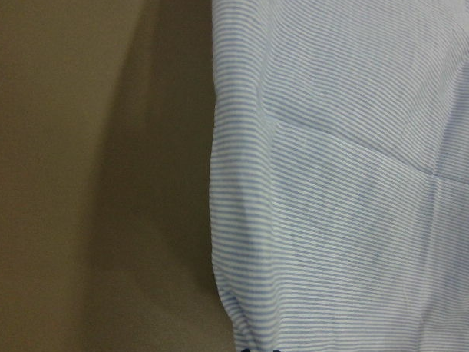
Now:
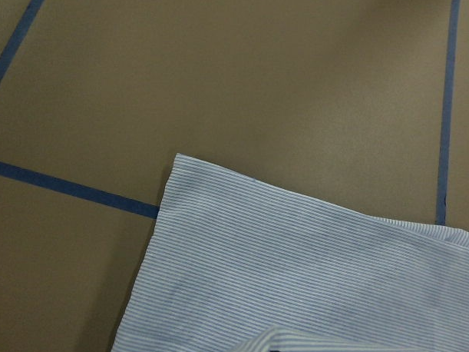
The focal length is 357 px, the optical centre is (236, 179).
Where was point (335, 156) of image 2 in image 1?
out of view
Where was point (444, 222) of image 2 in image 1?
out of view
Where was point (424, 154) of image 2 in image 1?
out of view
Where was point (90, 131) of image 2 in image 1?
out of view
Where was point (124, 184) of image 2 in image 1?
out of view
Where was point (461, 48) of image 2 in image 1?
out of view
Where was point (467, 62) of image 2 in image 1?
out of view
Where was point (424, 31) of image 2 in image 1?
out of view
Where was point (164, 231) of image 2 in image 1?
out of view
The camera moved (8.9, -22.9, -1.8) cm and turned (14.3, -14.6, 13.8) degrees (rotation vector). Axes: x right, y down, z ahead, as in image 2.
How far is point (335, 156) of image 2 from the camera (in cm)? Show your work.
In image 1: out of view, so can't triangulate
Depth ≈ 31.7 cm
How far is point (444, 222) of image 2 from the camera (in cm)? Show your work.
In image 1: out of view, so can't triangulate
Depth ≈ 31.6 cm
